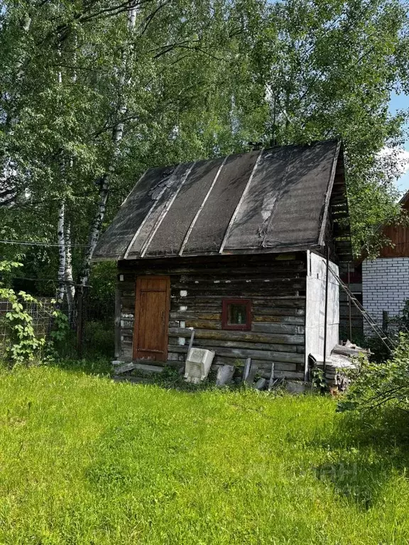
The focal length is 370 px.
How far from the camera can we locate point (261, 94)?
15.3 m

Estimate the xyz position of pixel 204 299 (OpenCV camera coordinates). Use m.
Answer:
(0.01, 0.65, 9.09)

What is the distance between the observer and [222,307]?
28.9 ft

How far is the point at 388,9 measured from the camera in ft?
46.7

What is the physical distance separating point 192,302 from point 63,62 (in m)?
9.08

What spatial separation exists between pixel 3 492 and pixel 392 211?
13496mm

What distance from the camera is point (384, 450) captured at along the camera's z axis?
4.79 m

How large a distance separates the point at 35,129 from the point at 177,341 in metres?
6.93

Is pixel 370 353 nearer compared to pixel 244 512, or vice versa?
pixel 244 512

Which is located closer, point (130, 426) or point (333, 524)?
point (333, 524)

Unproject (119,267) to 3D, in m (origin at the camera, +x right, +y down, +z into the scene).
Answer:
(-2.32, -0.13, 10.23)

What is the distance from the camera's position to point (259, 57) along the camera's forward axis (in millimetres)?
14609

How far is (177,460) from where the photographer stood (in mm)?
4367

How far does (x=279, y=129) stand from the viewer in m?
15.4

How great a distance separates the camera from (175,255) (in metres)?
8.80

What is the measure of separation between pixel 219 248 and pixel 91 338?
5.59 metres

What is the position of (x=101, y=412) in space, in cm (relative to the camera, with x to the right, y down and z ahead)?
(-163, 221, 591)

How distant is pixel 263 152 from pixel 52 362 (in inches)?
318

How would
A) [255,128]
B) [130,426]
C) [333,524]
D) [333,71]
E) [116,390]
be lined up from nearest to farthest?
[333,524], [130,426], [116,390], [333,71], [255,128]

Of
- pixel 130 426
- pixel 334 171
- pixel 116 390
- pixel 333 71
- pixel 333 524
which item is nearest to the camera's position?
pixel 333 524

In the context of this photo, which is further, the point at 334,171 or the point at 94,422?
the point at 334,171

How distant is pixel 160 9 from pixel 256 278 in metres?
13.1

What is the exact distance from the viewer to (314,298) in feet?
29.2
